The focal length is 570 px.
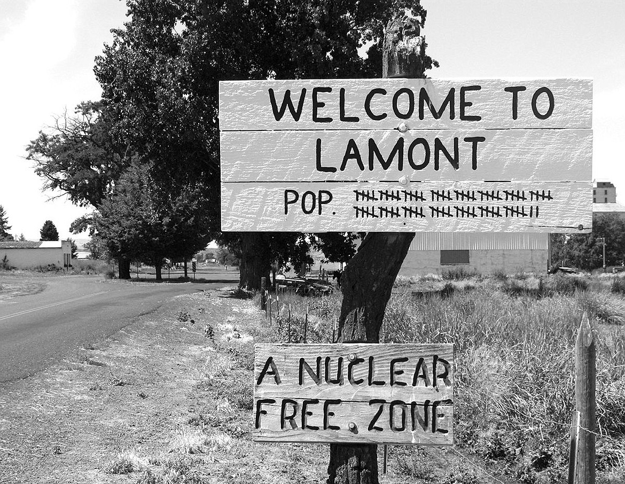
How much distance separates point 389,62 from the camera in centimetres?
280

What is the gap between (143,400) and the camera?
651cm

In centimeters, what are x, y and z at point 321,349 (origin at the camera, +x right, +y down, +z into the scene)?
(5, 52, 273)

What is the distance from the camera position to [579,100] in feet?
8.68

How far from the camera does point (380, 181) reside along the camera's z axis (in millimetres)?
2674

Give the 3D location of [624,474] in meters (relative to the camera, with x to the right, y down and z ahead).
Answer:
(2.44, 1.82, 4.43)

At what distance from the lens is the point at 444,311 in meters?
8.55

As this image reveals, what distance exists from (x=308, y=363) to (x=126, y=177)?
4278cm

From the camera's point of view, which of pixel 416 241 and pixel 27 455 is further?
pixel 416 241

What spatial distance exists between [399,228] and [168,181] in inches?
925

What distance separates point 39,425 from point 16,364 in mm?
3613

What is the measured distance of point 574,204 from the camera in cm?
264

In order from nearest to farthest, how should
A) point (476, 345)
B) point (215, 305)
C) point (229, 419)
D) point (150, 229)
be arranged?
point (229, 419) < point (476, 345) < point (215, 305) < point (150, 229)

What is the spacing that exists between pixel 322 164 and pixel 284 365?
98 centimetres

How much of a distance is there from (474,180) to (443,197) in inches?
6.4

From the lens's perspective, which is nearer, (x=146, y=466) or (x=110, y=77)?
(x=146, y=466)

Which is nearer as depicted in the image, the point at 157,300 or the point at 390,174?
the point at 390,174

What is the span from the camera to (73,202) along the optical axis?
49531mm

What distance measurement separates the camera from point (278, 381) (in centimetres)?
274

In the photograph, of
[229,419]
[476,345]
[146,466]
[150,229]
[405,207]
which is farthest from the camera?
[150,229]

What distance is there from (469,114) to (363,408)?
149cm

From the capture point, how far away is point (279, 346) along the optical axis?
8.99 feet

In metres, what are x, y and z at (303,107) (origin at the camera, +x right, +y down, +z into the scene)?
(-0.05, -0.65, 2.75)
